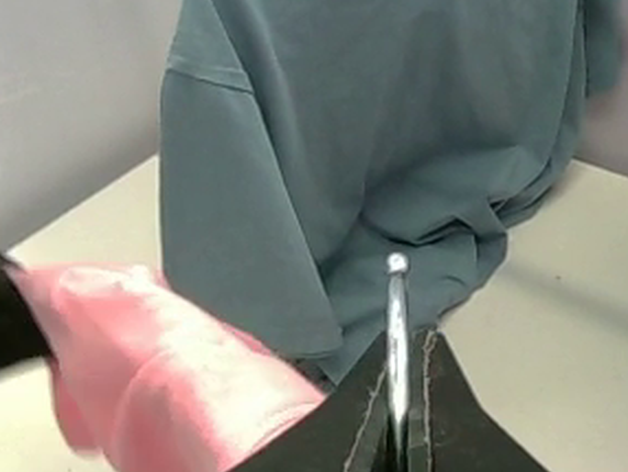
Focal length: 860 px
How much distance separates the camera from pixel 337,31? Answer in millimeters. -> approx. 600 millimeters
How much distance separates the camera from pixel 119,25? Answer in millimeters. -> approx. 993 millimeters
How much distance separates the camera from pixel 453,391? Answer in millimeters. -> approx. 109 millimeters
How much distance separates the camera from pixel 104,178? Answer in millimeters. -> approx. 1051 millimeters
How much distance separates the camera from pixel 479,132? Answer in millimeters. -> approx. 785 millimeters
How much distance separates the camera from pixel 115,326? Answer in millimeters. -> approx. 254 millimeters
